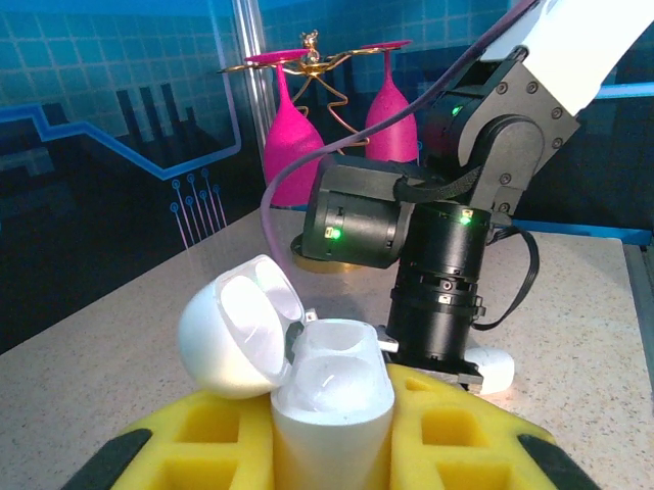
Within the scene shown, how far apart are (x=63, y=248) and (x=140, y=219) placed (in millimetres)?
132

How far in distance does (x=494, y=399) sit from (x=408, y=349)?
15.2 cm

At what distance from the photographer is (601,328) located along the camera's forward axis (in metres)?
0.425

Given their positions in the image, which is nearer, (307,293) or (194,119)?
(307,293)

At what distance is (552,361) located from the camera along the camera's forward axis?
1.281 feet

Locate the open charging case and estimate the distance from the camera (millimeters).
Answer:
(332,393), 63 millimeters

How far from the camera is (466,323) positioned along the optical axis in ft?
0.868

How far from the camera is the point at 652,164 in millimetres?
590

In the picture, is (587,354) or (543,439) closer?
(543,439)

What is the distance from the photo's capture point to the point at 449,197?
0.761 ft

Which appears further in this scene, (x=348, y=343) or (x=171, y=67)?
(x=171, y=67)

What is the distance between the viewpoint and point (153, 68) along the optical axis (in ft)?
2.201

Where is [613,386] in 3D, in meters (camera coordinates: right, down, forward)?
(0.259, 0.128, 0.355)

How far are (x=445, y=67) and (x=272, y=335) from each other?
723 millimetres

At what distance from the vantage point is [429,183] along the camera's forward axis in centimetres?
24.0

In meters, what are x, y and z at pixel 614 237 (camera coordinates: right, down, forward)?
(0.469, -0.012, 0.641)

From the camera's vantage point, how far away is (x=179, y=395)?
41.2cm

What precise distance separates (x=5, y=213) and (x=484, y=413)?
2.079 ft
